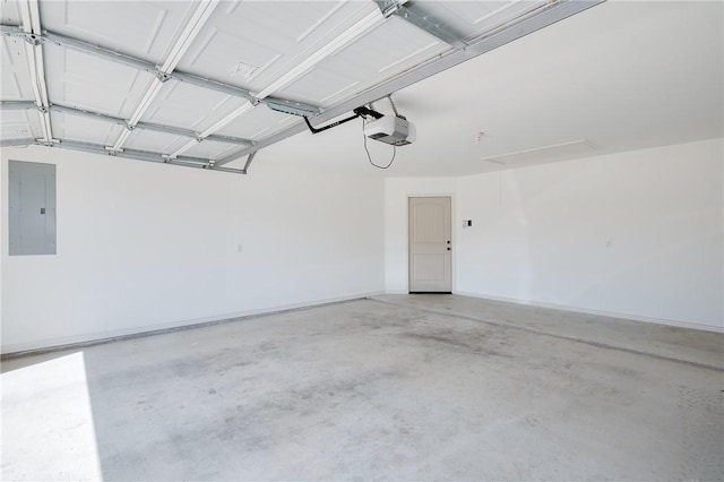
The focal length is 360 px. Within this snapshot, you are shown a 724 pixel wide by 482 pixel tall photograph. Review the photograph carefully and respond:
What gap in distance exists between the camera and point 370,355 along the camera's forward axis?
3.72m

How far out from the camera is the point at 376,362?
3.52m

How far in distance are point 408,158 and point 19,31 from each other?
179 inches

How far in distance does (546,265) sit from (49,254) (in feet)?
23.0

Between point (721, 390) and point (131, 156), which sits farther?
point (131, 156)

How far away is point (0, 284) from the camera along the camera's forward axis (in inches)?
148

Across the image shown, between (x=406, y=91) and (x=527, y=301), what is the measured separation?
15.8 feet

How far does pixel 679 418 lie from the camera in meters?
2.43

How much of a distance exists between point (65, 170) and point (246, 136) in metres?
2.22

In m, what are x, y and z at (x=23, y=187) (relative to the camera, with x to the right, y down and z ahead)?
(-3.69, -0.58, 3.86)

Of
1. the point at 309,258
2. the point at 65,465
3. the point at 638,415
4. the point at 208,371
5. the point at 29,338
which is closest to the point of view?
the point at 65,465

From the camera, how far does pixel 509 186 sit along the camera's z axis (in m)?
6.52

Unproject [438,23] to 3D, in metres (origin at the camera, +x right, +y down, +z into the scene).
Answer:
(0.40, -1.14, 1.85)

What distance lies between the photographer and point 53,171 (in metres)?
4.03

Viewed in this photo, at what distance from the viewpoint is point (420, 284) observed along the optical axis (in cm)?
751

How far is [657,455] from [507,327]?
280cm

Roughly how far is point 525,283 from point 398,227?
265 cm

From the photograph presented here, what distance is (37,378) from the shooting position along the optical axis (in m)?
3.16

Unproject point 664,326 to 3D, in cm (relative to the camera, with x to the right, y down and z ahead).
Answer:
(408, 115, 479)

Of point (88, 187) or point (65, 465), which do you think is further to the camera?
point (88, 187)

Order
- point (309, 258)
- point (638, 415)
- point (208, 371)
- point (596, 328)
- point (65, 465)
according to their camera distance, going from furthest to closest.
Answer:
point (309, 258) > point (596, 328) > point (208, 371) > point (638, 415) > point (65, 465)

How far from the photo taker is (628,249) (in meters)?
5.18
